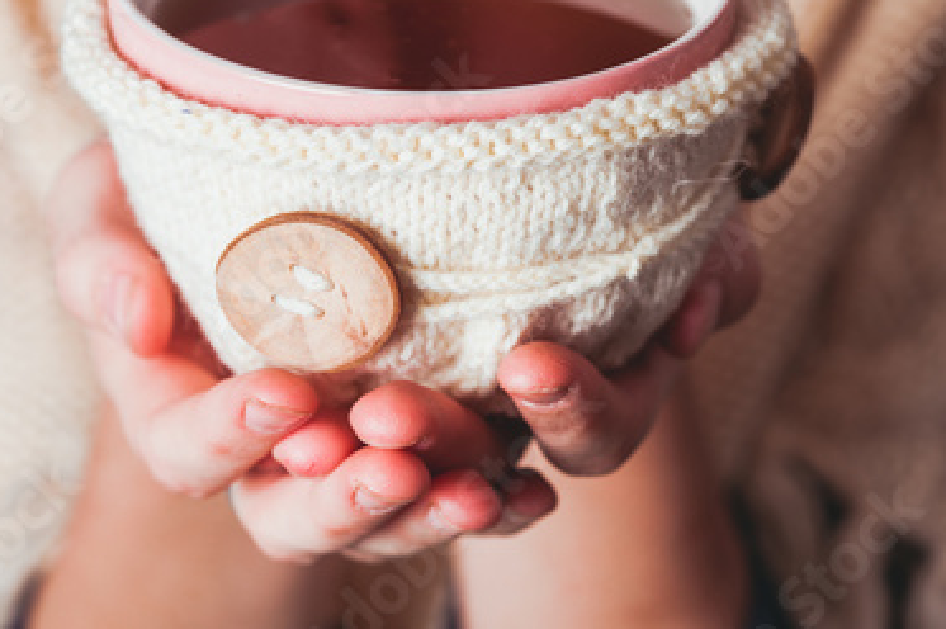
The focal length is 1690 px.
How far away does the red tea located at 422,11 sit from the point where this was shot in centimeters? Leave out the unit. 33.7
What distance is the pink cup rim located at 401,102 from the camera at in centimeters? Leave out the unit. 27.1
